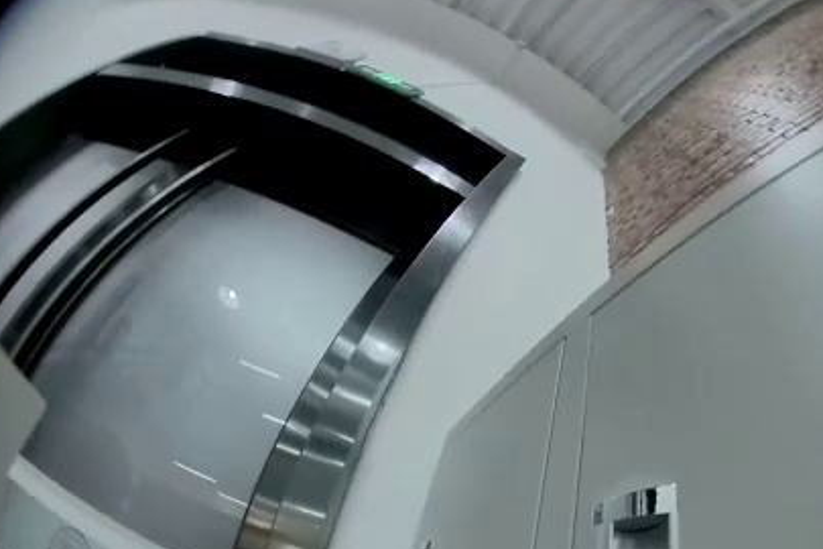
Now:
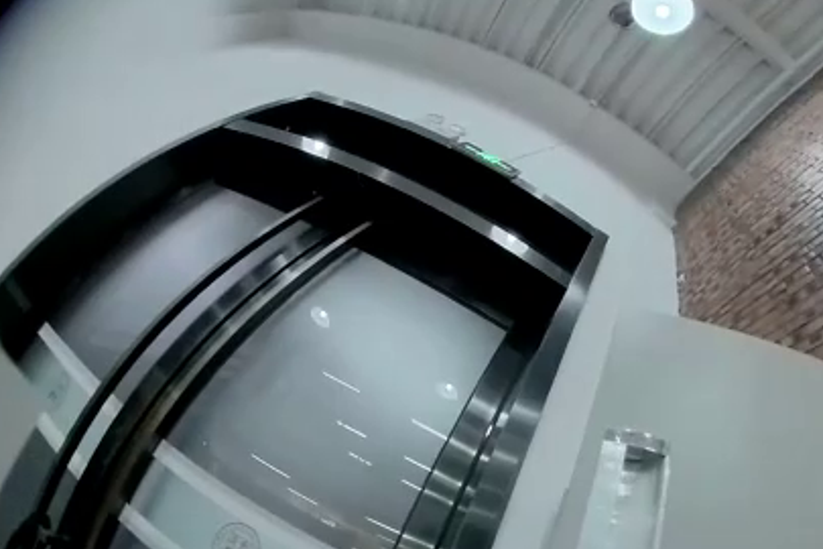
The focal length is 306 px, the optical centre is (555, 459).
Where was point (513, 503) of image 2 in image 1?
[370, 457]
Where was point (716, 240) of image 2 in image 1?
[648, 170]
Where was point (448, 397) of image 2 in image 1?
[309, 337]
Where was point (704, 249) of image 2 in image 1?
[635, 180]
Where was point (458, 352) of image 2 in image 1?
[328, 282]
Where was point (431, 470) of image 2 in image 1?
[284, 424]
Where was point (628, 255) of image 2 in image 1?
[550, 184]
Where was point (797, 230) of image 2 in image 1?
[740, 145]
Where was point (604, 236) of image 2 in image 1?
[519, 158]
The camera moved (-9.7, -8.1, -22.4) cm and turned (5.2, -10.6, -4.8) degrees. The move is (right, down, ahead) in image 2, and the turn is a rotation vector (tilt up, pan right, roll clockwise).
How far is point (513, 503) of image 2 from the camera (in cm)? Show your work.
In image 1: (370, 457)
Lens distortion: too large to triangulate
Depth ≈ 67.7 cm
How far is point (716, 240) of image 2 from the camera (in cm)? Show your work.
In image 1: (648, 170)
Lens distortion: too large to triangulate
Depth ≈ 150.4 cm
